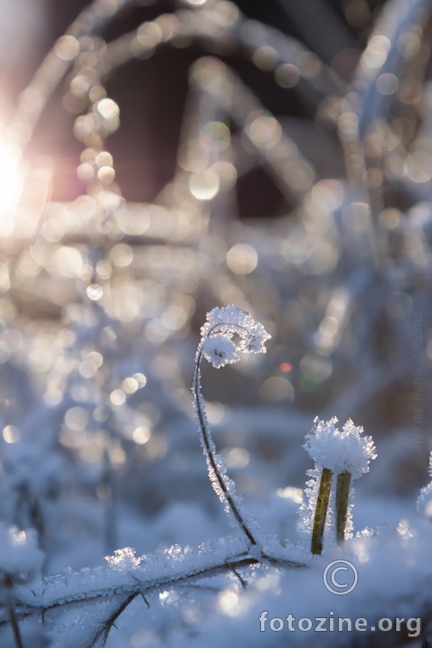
Query: Would a ruler show the frozen seed head at (340,447) as wider than 3 centimetres?
A. Yes B. No
Result: B
